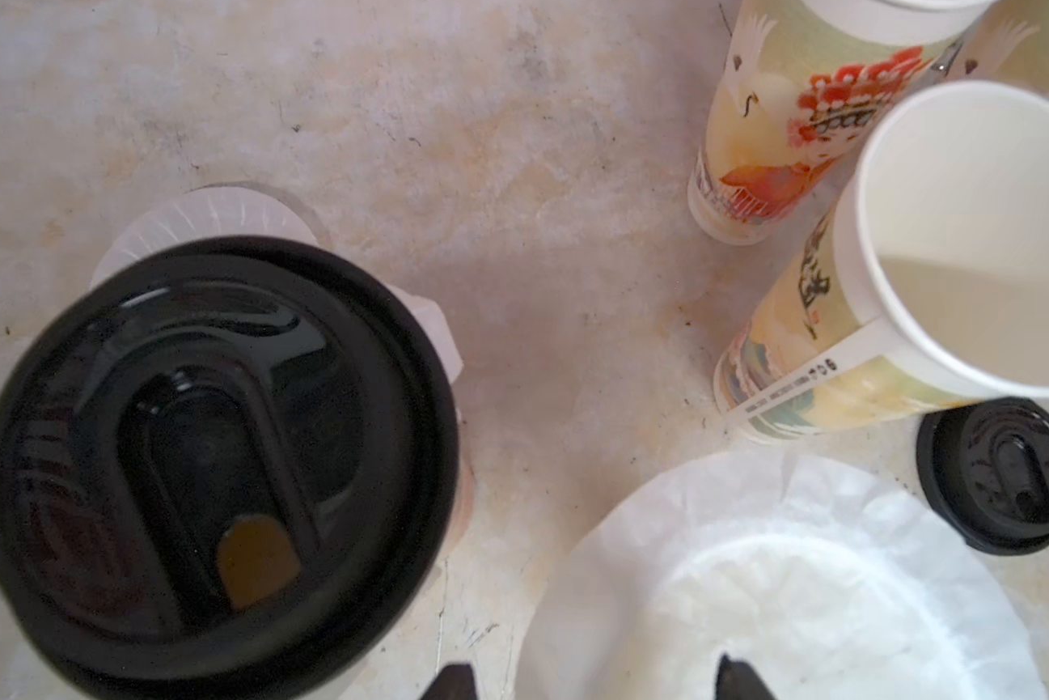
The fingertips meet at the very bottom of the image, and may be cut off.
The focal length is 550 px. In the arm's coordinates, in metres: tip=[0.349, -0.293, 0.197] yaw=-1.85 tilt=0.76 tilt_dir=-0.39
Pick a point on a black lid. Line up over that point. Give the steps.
Black lid: pixel (211, 474)
Where the gripper would land: (584, 672)
Offset right in the picture ~ -0.068 m
Offset up in the picture ~ 0.035 m
Picture right, in the arm's axes = (cos(yaw), sin(yaw)) = (cos(-1.85), sin(-1.85)) = (-0.276, -0.961)
Picture up, in the arm's axes = (-sin(yaw), cos(yaw)) = (0.961, -0.276)
Move = offset right * picture right + offset up * picture up = -0.068 * (-0.276, -0.961) + 0.035 * (0.961, -0.276) = (0.052, 0.056) m
Target = tip + move = (0.349, -0.293) + (0.052, 0.056) = (0.401, -0.237) m
Length of the move = sqrt(0.052**2 + 0.056**2) = 0.076 m
Lined up before the move (within 0.02 m)? 0.076 >= 0.02, so no
